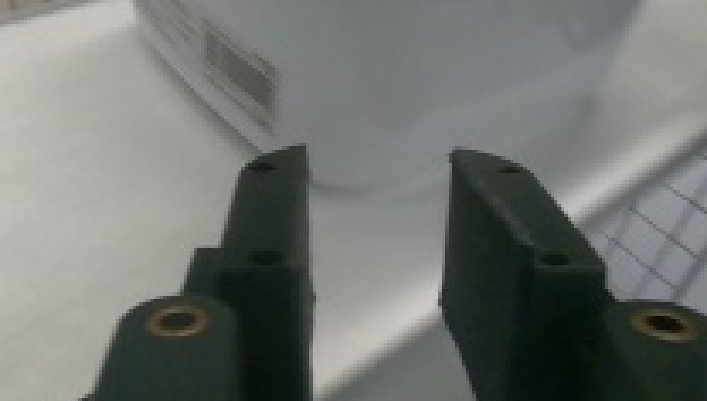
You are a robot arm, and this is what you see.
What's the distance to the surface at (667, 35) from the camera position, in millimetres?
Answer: around 257 mm
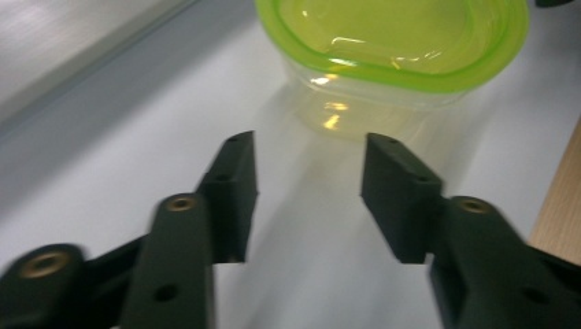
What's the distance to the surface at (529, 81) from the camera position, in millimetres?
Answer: around 182 mm
